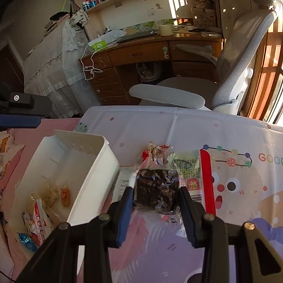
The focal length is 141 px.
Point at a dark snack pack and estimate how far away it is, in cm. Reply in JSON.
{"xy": [155, 191], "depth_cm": 11.3}
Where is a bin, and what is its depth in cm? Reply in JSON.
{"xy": [95, 170], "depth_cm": 21.5}
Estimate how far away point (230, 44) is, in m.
0.433
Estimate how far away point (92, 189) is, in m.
0.215
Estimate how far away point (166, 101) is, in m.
0.369
